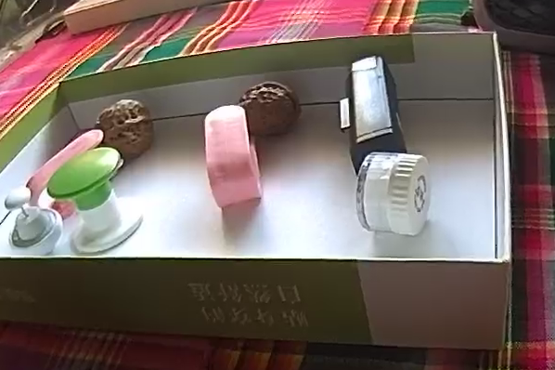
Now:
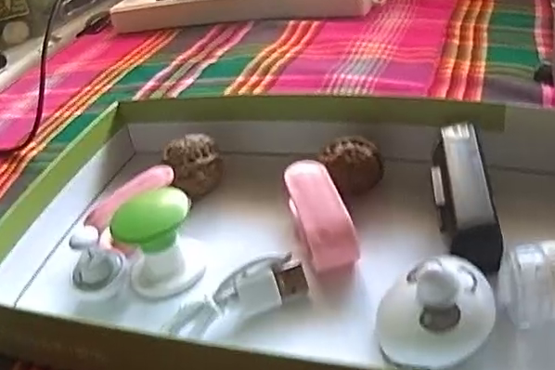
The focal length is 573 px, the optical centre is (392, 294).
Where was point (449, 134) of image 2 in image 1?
[357, 67]
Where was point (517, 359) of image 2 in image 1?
hidden
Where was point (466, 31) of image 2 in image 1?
out of view
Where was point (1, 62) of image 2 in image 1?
out of view
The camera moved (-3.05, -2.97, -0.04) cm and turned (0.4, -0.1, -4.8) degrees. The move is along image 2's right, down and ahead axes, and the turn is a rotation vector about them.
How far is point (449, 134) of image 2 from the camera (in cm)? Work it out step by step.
Match in image 1: (357, 67)
Lens distortion: too large to triangulate
Estimated depth ≈ 23.3 cm
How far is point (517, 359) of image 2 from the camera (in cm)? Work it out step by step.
Match in image 1: hidden, so can't triangulate
Estimated depth ≈ 18.7 cm
